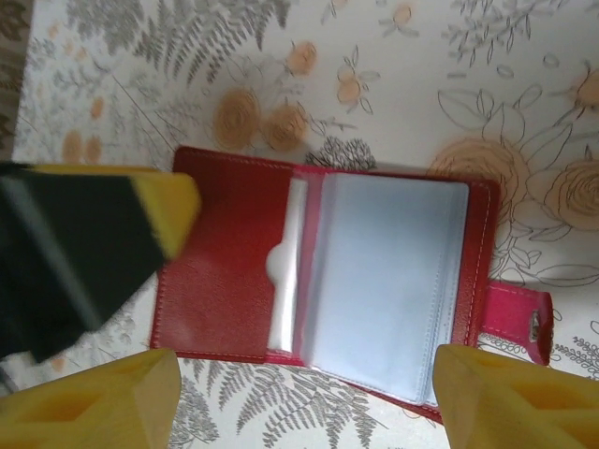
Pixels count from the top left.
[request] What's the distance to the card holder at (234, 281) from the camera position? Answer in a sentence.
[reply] The z-distance from the camera to the card holder at (234, 281) is 183 mm.
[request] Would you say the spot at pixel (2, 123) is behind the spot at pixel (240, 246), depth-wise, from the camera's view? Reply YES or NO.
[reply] YES
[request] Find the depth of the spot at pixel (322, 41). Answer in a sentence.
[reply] From the viewpoint of this photo, the spot at pixel (322, 41) is 198 mm away.
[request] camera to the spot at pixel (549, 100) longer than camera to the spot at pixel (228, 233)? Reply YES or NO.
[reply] NO
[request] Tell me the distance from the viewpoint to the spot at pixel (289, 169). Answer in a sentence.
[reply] Looking through the camera, the spot at pixel (289, 169) is about 188 mm away.
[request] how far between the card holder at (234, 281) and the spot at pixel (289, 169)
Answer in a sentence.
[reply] A string stretched from the card holder at (234, 281) to the spot at pixel (289, 169) would measure 63 mm.
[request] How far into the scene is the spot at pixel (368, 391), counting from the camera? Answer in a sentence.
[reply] Relative to the camera, the spot at pixel (368, 391) sits at a depth of 169 mm.
